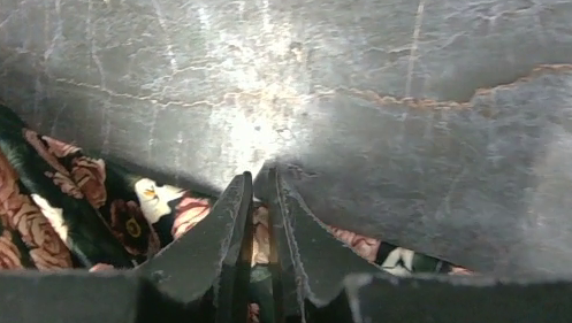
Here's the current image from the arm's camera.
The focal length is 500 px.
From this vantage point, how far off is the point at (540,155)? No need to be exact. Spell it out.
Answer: thirteen centimetres
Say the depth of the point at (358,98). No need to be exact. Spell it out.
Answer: fourteen centimetres
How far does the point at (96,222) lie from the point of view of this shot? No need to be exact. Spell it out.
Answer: sixteen centimetres
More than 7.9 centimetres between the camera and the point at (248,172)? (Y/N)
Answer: Y
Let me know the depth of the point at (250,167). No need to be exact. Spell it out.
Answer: sixteen centimetres
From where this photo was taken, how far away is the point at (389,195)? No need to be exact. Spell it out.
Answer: fourteen centimetres
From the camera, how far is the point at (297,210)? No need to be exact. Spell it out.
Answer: eleven centimetres
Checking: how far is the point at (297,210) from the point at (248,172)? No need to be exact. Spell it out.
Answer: four centimetres
